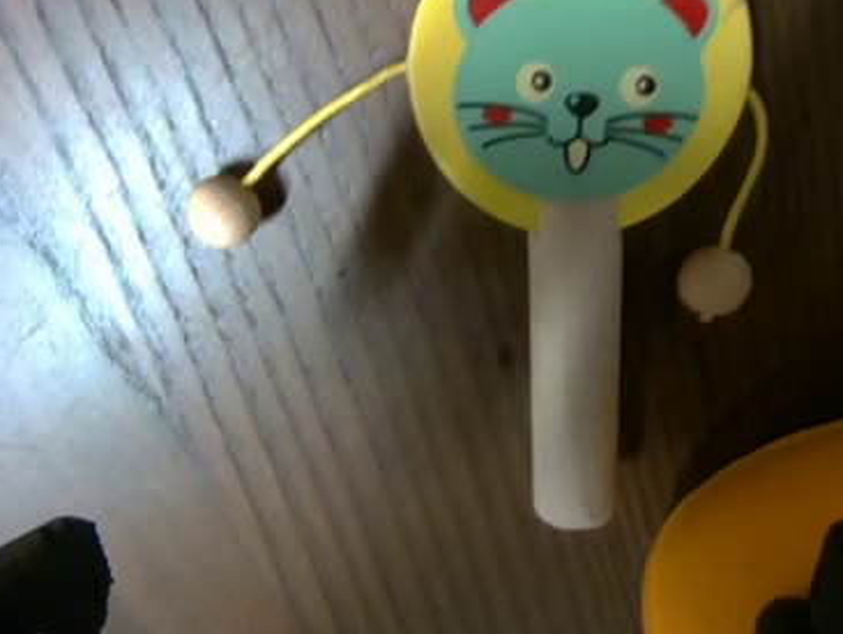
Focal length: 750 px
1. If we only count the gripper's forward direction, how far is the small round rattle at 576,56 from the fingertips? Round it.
That'd be 0.05 meters.
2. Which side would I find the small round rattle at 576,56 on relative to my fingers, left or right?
Right, that's it.
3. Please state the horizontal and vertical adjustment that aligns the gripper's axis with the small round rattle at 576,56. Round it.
Move the gripper 0.02 meters to the right and 0.06 meters up.
